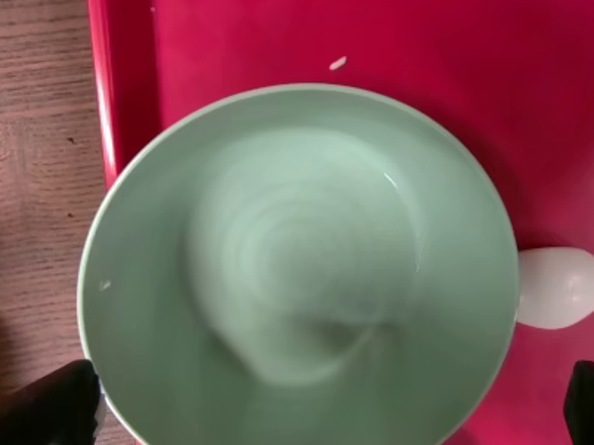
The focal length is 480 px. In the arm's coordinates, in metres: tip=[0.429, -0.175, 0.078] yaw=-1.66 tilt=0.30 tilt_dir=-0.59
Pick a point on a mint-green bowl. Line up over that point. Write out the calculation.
Mint-green bowl: pixel (299, 280)
Where the gripper would land: (302, 265)
Offset right in the image ≈ -0.002 m
Offset up in the image ≈ -0.005 m
Image right, in the arm's axes = (cos(yaw), sin(yaw)) = (cos(-1.66), sin(-1.66)) = (-0.089, -0.996)
Image up, in the arm's axes = (-sin(yaw), cos(yaw)) = (0.996, -0.089)
Move = offset right · image right + offset up · image up = -0.002 · (-0.089, -0.996) + (-0.005) · (0.996, -0.089) = (-0.005, 0.002) m
New position = tip + move = (0.429, -0.175) + (-0.005, 0.002) = (0.424, -0.173) m
Length of the move = √((-0.005)² + 0.002²) = 0.005 m
Lined up before the move (within 0.02 m)? 0.005 < 0.02, so yes
